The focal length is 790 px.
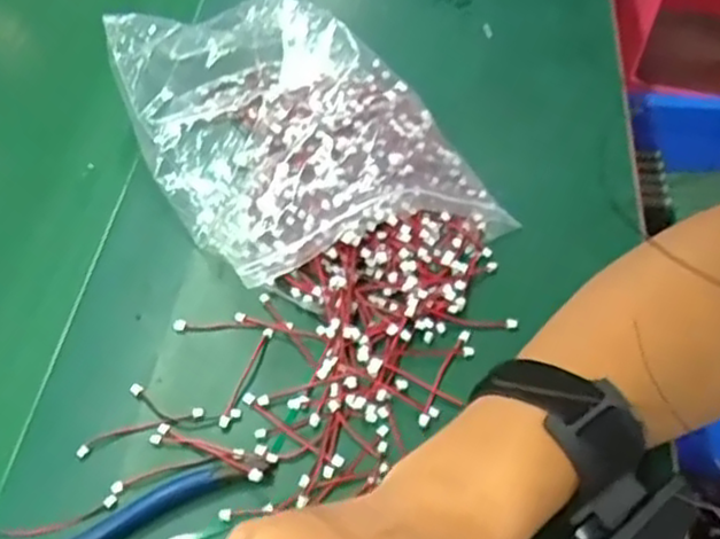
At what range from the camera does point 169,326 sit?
0.394 meters

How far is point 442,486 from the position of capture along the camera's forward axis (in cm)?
27.5

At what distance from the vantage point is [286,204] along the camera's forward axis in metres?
0.412

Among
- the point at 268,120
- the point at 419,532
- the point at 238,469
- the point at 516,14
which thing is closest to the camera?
the point at 419,532

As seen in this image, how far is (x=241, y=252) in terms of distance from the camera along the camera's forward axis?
0.418 m

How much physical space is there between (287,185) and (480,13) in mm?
231

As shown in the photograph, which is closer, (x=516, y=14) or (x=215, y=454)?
(x=215, y=454)

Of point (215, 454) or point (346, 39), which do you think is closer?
point (215, 454)

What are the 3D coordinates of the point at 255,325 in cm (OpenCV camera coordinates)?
(-5.3, 2.8, 39.5)

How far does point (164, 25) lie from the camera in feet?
1.494

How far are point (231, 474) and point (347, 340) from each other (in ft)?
0.283

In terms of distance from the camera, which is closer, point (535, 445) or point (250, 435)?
point (535, 445)

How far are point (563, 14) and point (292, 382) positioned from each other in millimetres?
321

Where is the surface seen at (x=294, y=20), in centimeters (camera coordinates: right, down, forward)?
(-4.3, -16.5, 51.7)

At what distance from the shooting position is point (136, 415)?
363 millimetres

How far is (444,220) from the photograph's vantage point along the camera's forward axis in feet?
1.411

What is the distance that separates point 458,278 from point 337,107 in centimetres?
13.2

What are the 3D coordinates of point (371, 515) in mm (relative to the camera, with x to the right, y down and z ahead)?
(4, 78, 252)

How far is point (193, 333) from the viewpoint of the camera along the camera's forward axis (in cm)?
39.2

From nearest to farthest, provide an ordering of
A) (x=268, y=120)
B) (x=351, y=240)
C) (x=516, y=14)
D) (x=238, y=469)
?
1. (x=238, y=469)
2. (x=351, y=240)
3. (x=268, y=120)
4. (x=516, y=14)

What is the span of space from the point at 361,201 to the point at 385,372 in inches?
3.43

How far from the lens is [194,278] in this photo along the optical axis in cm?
41.5

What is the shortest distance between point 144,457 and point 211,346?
62 millimetres
